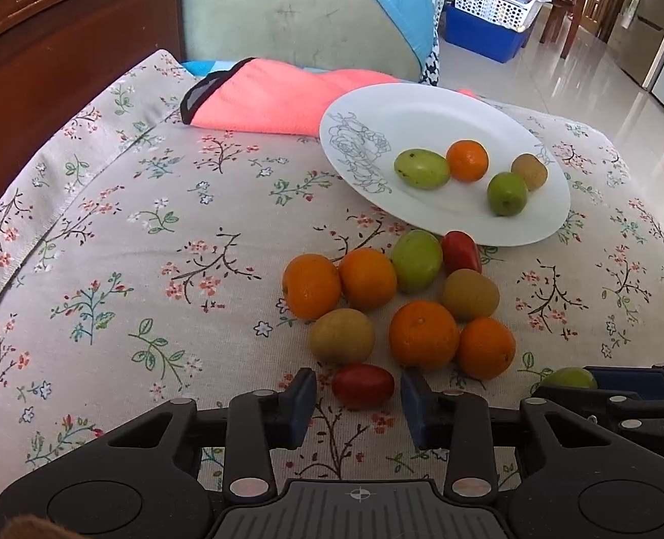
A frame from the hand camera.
Could you estimate how far pixel x=593, y=291 is from the camera?
A: 12.5 inches
B: 8.4 inches
C: 5.6 inches
D: 18.6 inches
=> B
What's the as-the-crow-flies distance from pixel x=467, y=35 to pixel x=202, y=407?
A: 38.8 inches
B: 263.7 inches
C: 139.2 inches
D: 73.4 inches
=> D
If you measured from the camera, would pixel x=571, y=35 or pixel x=202, y=407 be closer?
A: pixel x=571, y=35
B: pixel x=202, y=407
=> B
Figure out whether pixel x=92, y=420 or pixel x=467, y=35 is nearer the camera.
A: pixel x=467, y=35
B: pixel x=92, y=420
=> B
From the camera, how far is pixel x=276, y=194?
A: 6.2 inches
B: 9.8 inches
=> B
Is pixel x=340, y=199 less than 20 inches out from the lens?
A: No
B: Yes
=> B
